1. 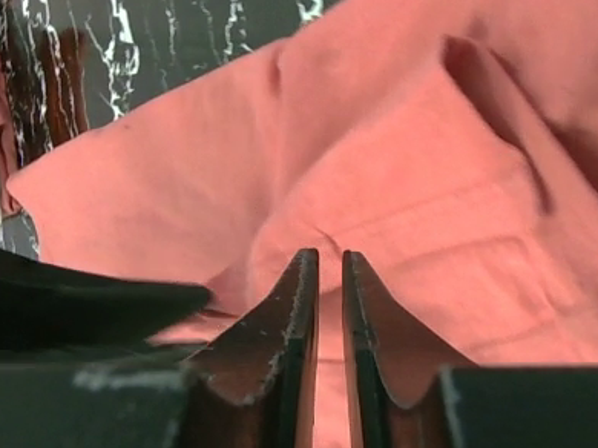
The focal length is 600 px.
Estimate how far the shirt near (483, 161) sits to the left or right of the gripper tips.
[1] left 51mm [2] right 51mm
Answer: [2]
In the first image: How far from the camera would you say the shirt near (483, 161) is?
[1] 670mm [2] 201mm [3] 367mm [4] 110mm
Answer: [2]
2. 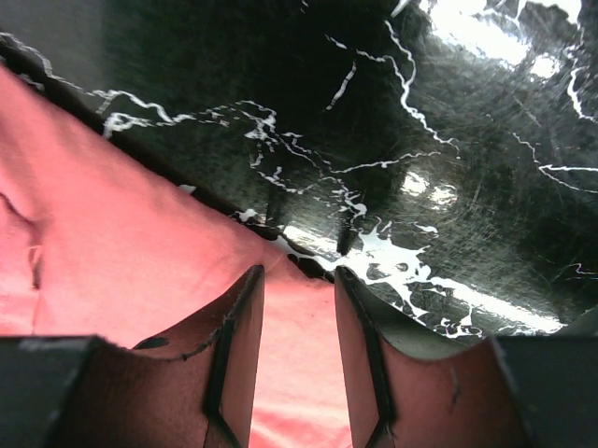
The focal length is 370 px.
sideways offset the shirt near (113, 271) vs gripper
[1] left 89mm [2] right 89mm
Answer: [1]
